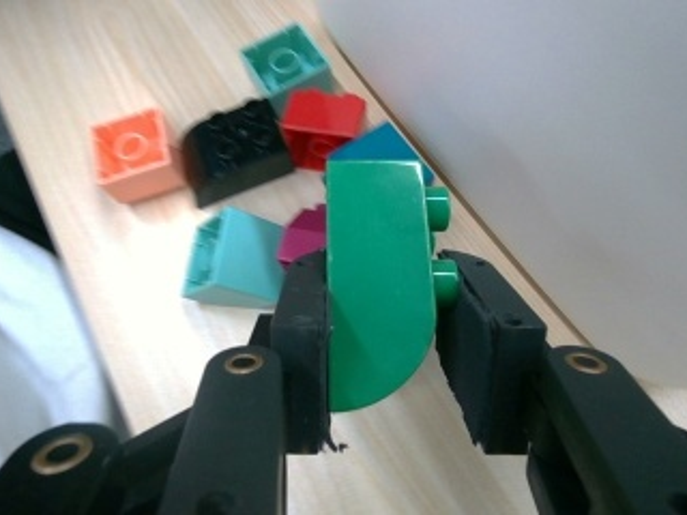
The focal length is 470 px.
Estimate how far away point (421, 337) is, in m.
0.09
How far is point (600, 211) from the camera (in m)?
0.13
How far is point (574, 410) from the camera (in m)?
0.06
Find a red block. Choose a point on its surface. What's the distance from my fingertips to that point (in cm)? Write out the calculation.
Where the fingertips would meet: pixel (381, 284), depth ~ 11.2 cm
Red block: pixel (320, 123), depth ~ 18.7 cm
Ahead = object depth - fingertip depth = 18.7 - 11.2 = 7.5 cm
Right of the fingertips ~ -1.8 cm
Down from the fingertips ~ -6.0 cm
Distance = sqrt(ahead**2 + right**2 + down**2) = sqrt(7.5**2 + (-1.8)**2 + (-6.0)**2) = 9.8 cm
